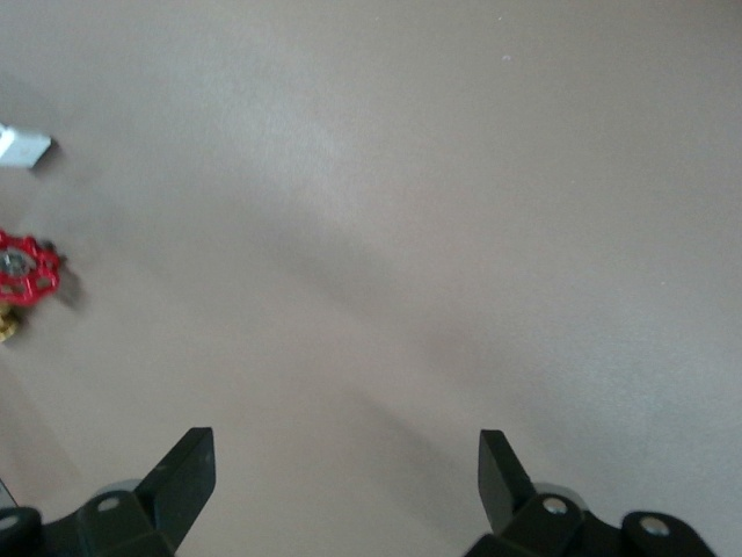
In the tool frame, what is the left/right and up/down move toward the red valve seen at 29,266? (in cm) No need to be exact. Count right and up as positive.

[-20, 6]

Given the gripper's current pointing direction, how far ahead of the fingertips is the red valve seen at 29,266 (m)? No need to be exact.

0.11

